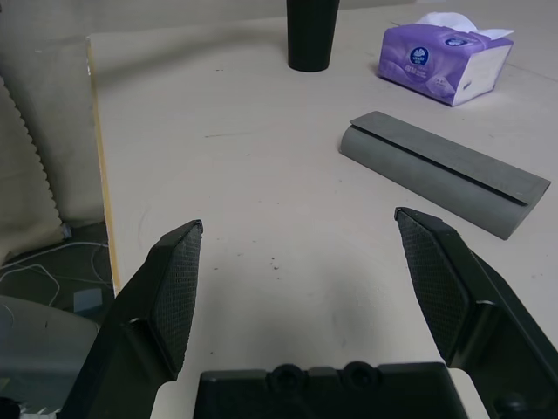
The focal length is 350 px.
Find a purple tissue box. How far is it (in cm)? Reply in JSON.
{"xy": [452, 65], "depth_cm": 39.0}
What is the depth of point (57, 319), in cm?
47.6
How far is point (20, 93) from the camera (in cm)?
98.8
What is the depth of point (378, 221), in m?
0.260
